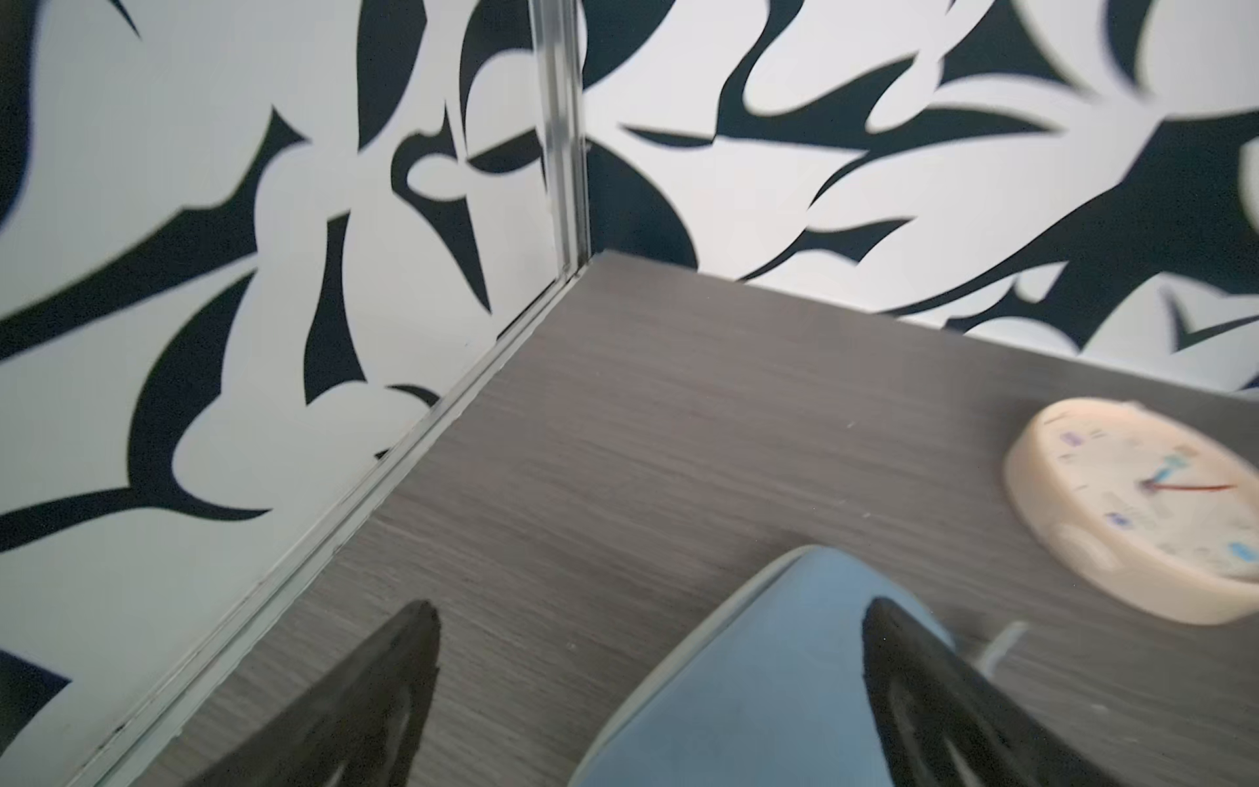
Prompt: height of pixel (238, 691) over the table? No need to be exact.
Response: approximately 0 cm

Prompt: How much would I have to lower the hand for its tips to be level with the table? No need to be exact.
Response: approximately 13 cm

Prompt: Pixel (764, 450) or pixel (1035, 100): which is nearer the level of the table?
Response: pixel (764, 450)

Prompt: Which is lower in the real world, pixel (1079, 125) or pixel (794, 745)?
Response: pixel (794, 745)

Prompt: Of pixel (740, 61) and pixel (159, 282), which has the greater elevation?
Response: pixel (740, 61)

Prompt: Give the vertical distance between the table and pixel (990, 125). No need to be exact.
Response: approximately 16 cm

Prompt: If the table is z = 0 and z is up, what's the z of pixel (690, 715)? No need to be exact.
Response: approximately 4 cm

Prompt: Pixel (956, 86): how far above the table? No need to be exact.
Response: approximately 18 cm

